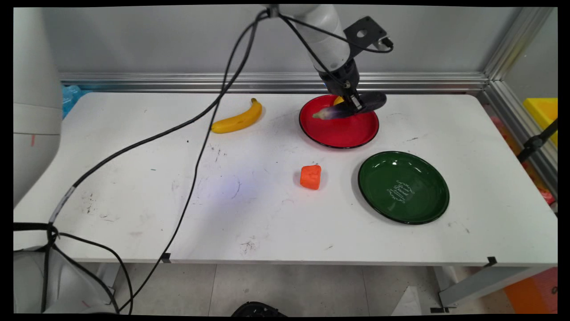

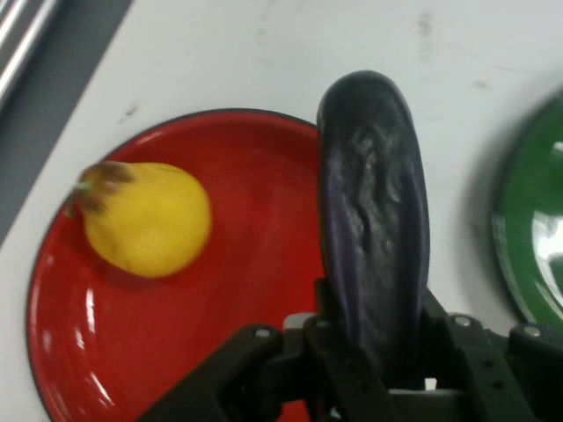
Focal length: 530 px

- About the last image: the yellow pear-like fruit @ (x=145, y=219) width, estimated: 7.7 cm
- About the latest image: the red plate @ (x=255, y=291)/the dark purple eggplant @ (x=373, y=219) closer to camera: The dark purple eggplant
